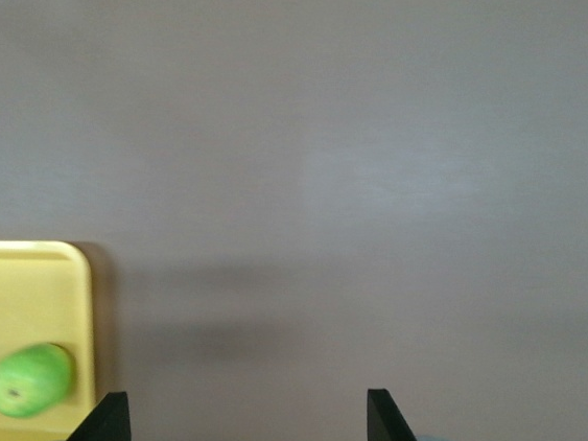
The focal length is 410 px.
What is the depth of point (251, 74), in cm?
43.7
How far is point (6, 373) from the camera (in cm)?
42.1
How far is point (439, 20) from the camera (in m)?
0.41
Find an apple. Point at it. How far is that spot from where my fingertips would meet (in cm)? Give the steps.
Where the fingertips would meet: pixel (248, 397), depth ≈ 16.4 cm
Apple: pixel (31, 379), depth ≈ 42.4 cm
Ahead = object depth - fingertip depth = 42.4 - 16.4 = 26.0 cm
Right of the fingertips ≈ -24.7 cm
Down from the fingertips ≈ 7.7 cm
Straight-line distance = sqrt(ahead^2 + right^2 + down^2) = sqrt(26.0^2 + (-24.7)^2 + 7.7^2) = 36.7 cm
